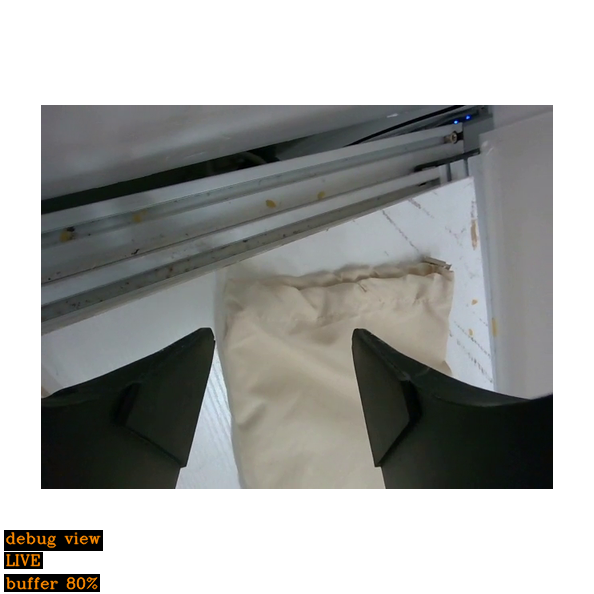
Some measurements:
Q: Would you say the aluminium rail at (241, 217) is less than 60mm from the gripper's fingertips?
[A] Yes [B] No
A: B
